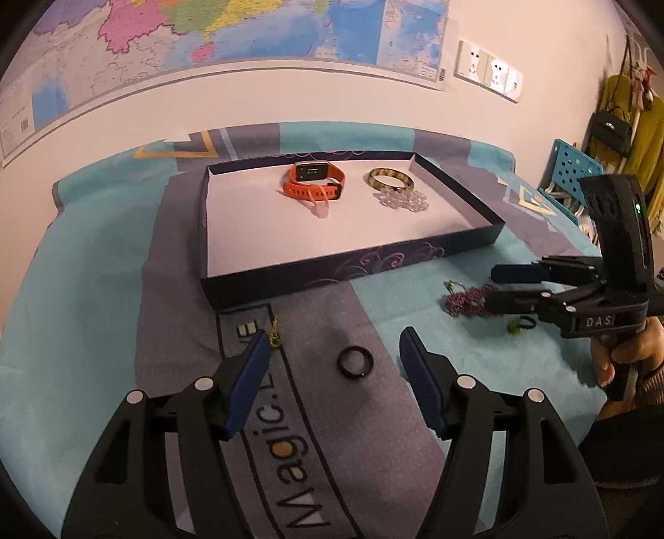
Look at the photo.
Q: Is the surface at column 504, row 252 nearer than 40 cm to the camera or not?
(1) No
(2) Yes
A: (2)
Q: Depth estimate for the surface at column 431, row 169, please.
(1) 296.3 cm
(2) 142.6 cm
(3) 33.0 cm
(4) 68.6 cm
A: (3)
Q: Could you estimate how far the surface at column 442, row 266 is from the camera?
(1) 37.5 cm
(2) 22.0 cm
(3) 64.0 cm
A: (2)
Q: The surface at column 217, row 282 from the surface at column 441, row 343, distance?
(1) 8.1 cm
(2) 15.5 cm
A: (2)
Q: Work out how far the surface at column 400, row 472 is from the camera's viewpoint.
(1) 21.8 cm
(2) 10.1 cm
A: (2)
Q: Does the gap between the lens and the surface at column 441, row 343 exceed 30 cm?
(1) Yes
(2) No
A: (2)
